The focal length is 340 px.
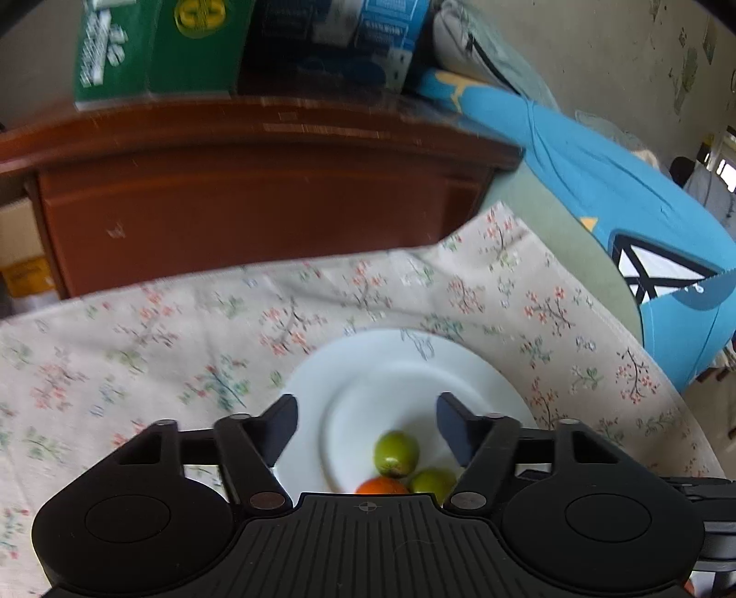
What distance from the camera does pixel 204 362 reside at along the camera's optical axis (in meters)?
0.230

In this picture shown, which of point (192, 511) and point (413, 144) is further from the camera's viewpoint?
point (413, 144)

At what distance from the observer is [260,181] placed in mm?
240

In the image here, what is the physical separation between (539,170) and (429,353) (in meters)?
0.237

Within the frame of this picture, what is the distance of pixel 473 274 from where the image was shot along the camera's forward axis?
15.24 inches

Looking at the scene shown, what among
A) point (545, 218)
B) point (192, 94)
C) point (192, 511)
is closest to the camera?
point (192, 511)

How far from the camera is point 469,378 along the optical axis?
0.905 ft

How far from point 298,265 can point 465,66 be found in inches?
13.92

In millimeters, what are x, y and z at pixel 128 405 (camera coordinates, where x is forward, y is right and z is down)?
(188, -165, 60)

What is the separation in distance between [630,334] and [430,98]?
0.407m

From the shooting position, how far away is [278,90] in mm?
219

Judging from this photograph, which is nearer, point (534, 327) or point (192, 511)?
point (192, 511)

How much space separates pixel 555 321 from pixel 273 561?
348mm

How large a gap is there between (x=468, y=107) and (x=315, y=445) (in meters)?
0.429

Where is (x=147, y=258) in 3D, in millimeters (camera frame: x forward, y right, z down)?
(235, -181, -48)

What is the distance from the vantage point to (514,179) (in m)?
0.350

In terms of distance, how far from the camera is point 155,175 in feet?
0.628

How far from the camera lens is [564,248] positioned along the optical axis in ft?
1.020

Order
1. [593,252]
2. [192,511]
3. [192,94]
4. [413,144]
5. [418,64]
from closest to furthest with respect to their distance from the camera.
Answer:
1. [192,511]
2. [192,94]
3. [413,144]
4. [593,252]
5. [418,64]

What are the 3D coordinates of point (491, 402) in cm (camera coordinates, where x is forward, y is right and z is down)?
(26.5, 10.1, 6.9)

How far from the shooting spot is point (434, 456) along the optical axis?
0.735 ft

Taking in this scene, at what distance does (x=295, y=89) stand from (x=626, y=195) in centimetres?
31.1

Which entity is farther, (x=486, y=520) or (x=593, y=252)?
(x=593, y=252)
